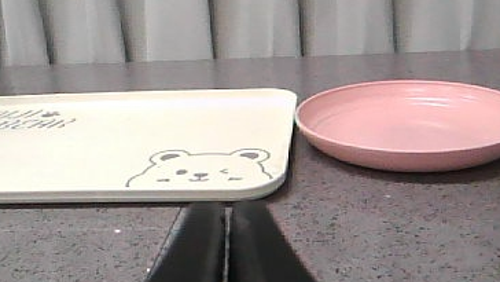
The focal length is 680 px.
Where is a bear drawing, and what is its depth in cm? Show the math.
Position in the image: (179, 168)
Endpoints: (144, 169), (262, 167)
Span in the image = sqrt((262 - 144)**2 + (169 - 167)**2) = 118 px
Real span ~ 9.9 cm
Distance from the camera = focal length * real span / span in the image = 680 * 9.9 / 118 = 57.1 cm
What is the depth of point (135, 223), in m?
0.48
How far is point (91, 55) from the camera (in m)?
1.02
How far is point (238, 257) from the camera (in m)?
0.10
